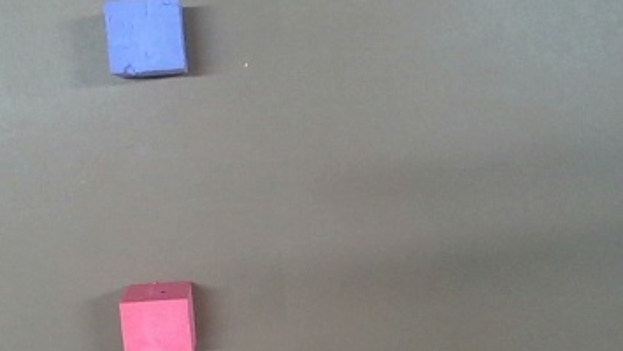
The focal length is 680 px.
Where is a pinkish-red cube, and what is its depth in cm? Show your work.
Pixel: (157, 309)
Edges: (122, 326), (194, 322)
Span in pixels = √((194 - 122)² + (326 - 322)²) = 72 px
Actual span ≈ 6.3 cm
Depth = focal length × actual span / span in pixels = 680 × 6.3 / 72 = 59.5 cm
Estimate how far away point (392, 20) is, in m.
0.605
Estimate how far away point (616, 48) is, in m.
0.611
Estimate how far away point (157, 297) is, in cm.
60.1
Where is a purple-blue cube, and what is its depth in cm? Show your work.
Pixel: (144, 23)
Edges: (107, 40), (183, 33)
Span in pixels = √((183 - 107)² + (40 - 33)²) = 76 px
Actual span ≈ 6.2 cm
Depth = focal length × actual span / span in pixels = 680 × 6.2 / 76 = 55.5 cm
